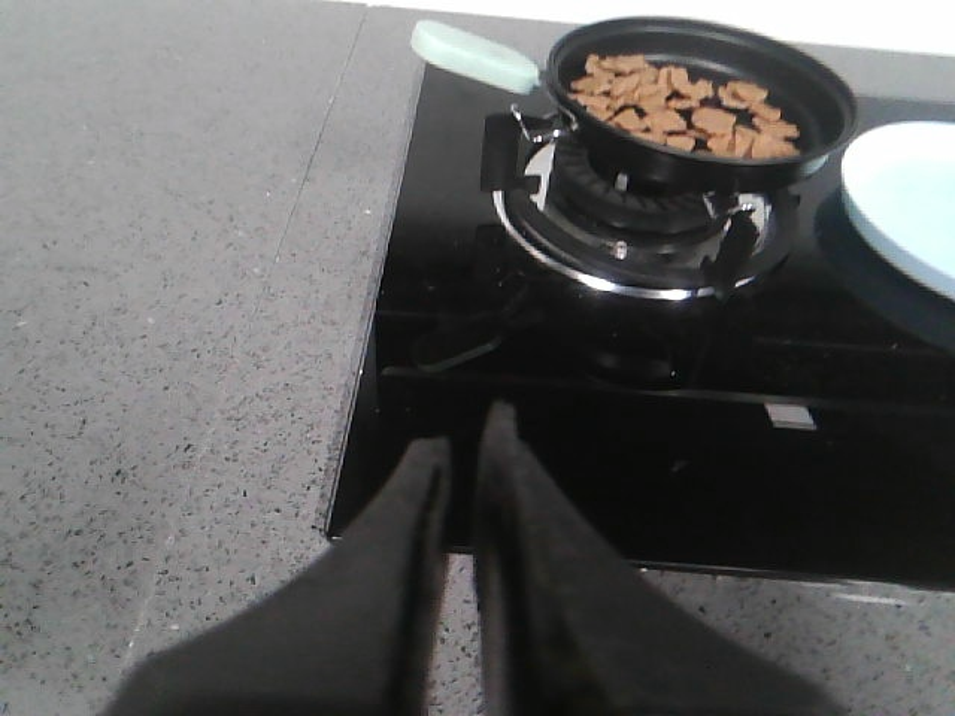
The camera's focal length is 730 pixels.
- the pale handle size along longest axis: 6.5 centimetres
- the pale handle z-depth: 34.5 centimetres
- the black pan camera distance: 42.7 centimetres
